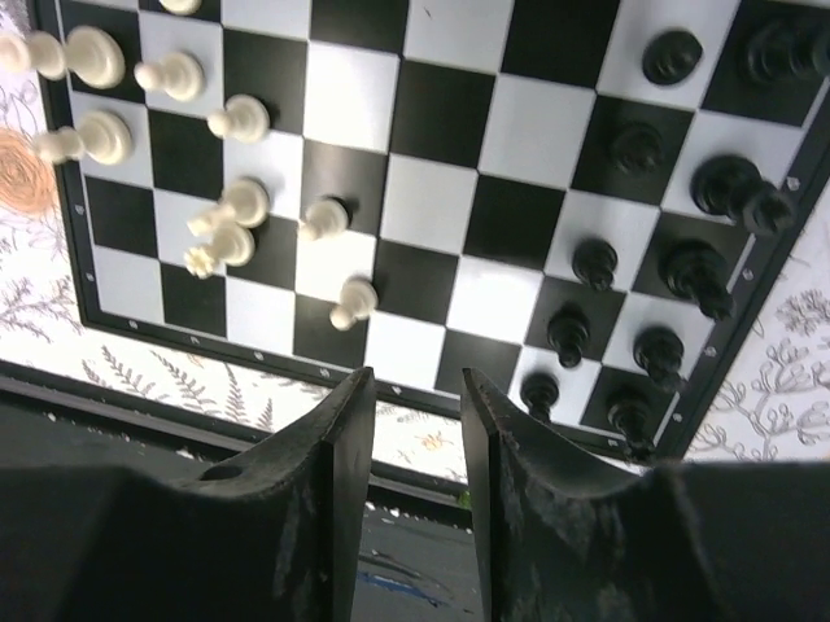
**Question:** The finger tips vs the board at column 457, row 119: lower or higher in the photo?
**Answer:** In the photo, the finger tips appear lower than the board at column 457, row 119.

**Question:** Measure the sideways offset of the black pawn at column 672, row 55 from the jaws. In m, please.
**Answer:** About 0.075 metres to the right, I think.

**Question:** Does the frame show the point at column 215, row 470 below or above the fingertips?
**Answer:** The point at column 215, row 470 appears below the fingertips in the frame.

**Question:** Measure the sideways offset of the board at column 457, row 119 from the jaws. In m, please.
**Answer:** About 0.015 metres to the right, I think.

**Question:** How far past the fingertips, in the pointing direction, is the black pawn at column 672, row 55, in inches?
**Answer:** It's 2.7 inches.

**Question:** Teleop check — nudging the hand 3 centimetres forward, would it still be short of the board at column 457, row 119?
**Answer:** yep

